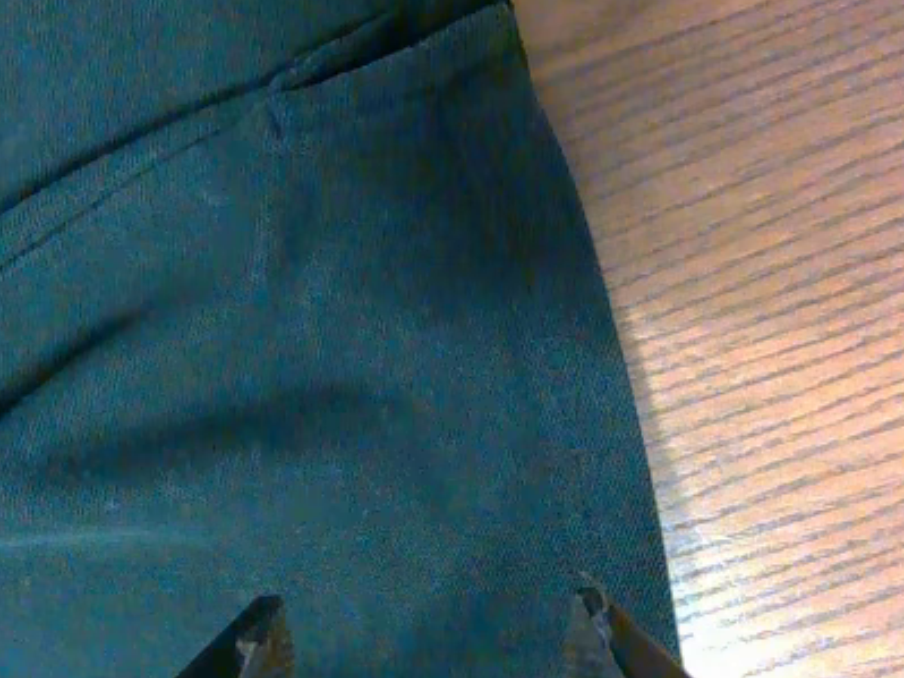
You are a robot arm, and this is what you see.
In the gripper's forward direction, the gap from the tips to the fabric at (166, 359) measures 7 centimeters.
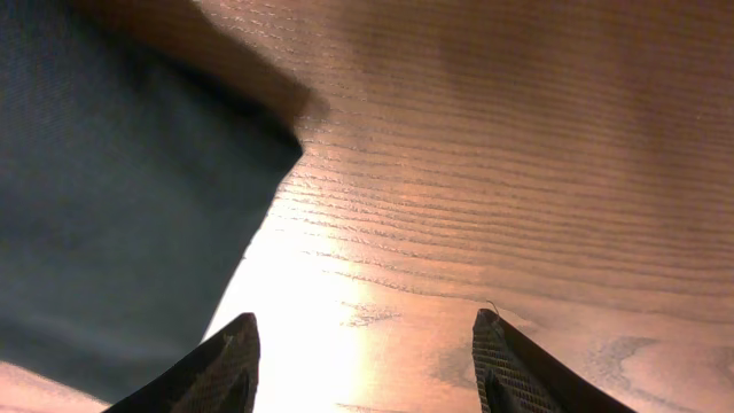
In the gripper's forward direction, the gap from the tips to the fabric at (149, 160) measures 8 centimeters.
